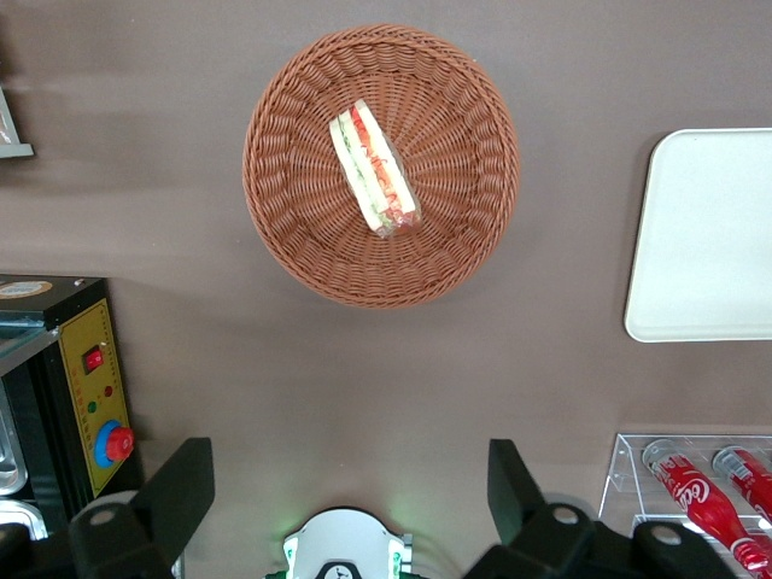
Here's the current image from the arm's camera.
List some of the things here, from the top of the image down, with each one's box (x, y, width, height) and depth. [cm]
- brown wicker basket: [242, 25, 277, 283]; 51.6 cm
- wrapped sandwich: [329, 100, 92, 138]; 45.1 cm
- white rectangular tray: [625, 129, 147, 214]; 58.6 cm
- clear plastic bin: [598, 434, 174, 144]; 71.3 cm
- red soda bottle: [642, 439, 126, 138]; 58.0 cm
- red soda bottle: [713, 446, 59, 76]; 64.9 cm

